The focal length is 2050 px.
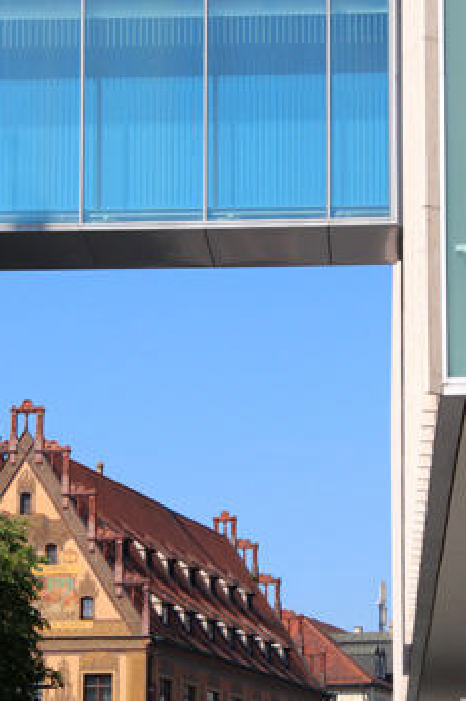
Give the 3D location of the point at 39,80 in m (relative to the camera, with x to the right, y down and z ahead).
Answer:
(-1.95, -2.72, 20.69)

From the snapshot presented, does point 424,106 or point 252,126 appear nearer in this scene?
point 424,106

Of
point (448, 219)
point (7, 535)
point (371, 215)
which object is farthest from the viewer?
point (7, 535)

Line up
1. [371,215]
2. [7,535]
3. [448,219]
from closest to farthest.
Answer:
[448,219]
[371,215]
[7,535]

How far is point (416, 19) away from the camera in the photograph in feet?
53.4

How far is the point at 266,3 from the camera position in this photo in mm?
20617

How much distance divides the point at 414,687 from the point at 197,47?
67.0ft

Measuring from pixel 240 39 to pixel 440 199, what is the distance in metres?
6.58

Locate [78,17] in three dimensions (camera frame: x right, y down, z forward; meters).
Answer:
(-1.57, -3.37, 20.81)

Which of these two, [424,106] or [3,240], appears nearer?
[424,106]

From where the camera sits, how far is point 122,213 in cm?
2034

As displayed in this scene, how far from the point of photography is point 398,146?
20126 millimetres

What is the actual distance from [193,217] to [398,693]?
36417 mm

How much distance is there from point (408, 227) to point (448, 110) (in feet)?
13.9

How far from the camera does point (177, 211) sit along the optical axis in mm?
20279

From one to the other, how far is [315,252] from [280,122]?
1414mm

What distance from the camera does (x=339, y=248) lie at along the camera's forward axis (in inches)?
814

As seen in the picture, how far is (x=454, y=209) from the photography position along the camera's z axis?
47.5 ft

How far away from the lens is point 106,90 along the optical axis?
20.6m

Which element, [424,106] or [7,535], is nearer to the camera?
[424,106]

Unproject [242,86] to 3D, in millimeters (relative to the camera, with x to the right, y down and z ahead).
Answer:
(92, -2639, 20480)

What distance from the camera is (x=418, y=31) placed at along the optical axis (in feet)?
51.6

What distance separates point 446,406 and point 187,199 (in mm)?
6560
